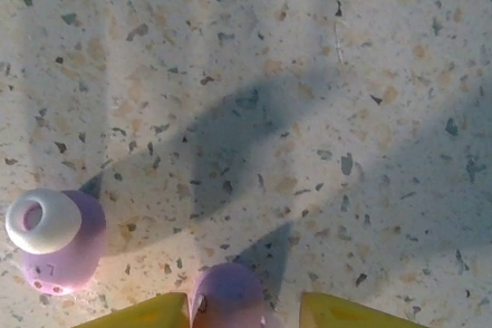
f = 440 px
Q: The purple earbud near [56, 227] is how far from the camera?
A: 7.8cm
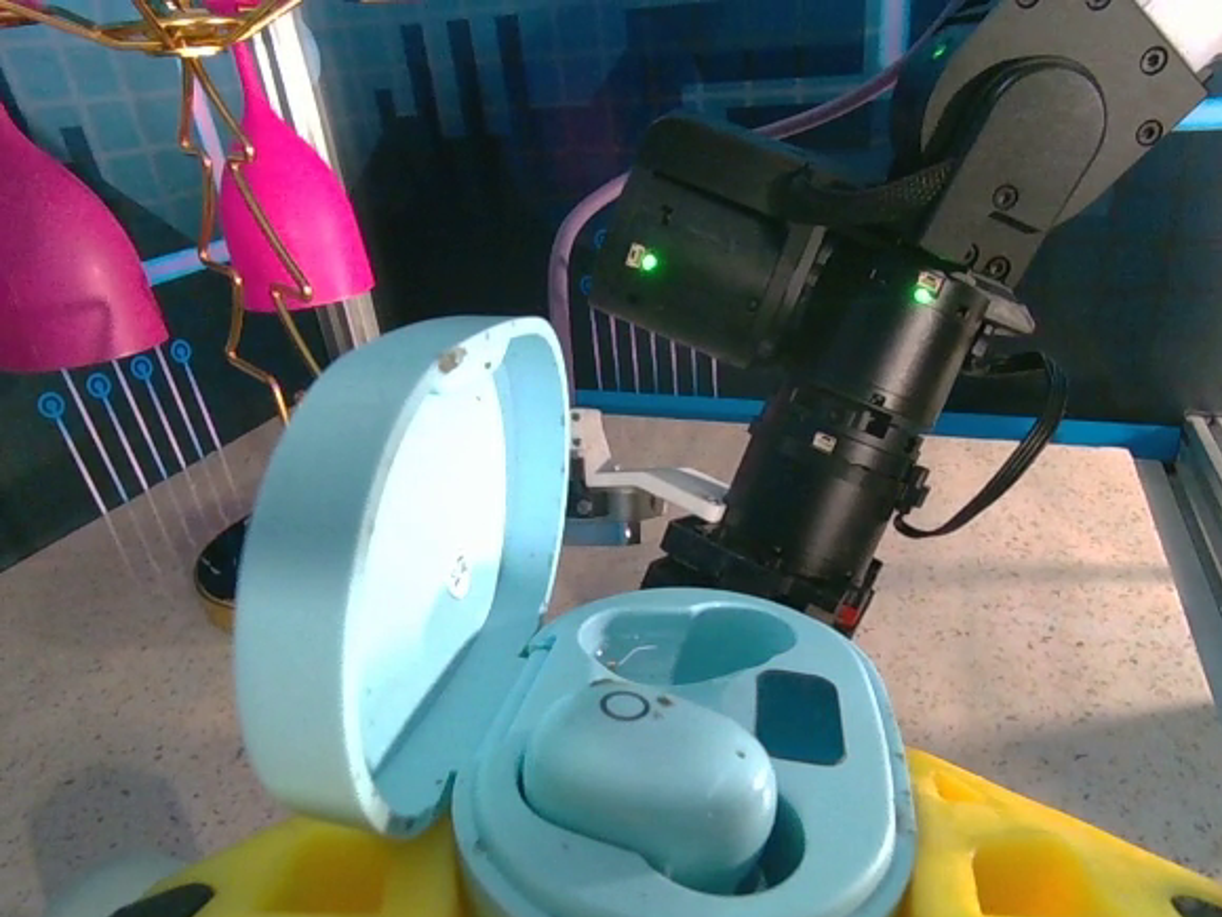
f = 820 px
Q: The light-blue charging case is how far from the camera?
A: 7.6cm
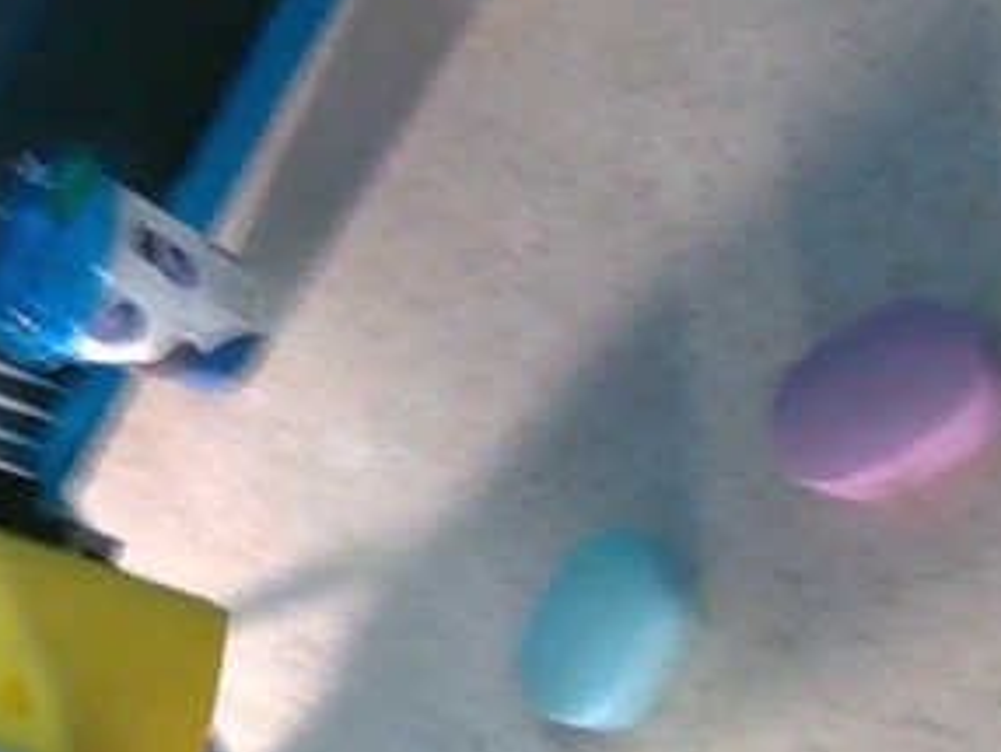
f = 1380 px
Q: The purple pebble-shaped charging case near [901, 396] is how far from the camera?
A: 33.7cm
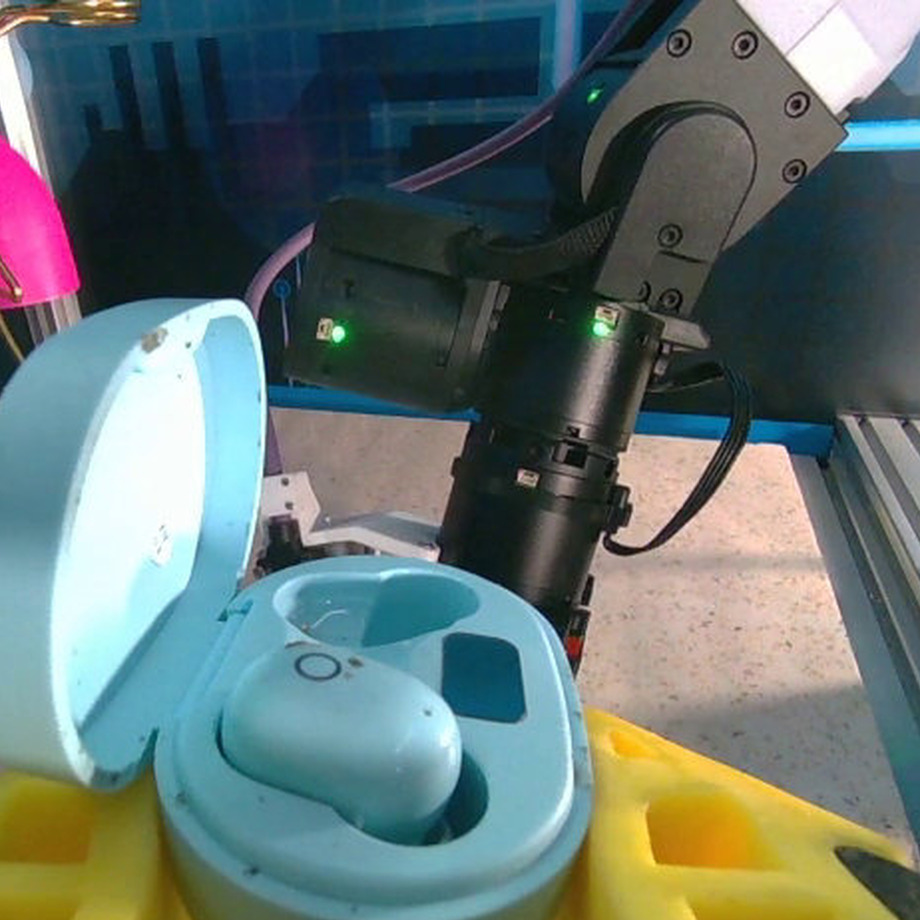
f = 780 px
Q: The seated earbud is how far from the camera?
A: 6.7cm
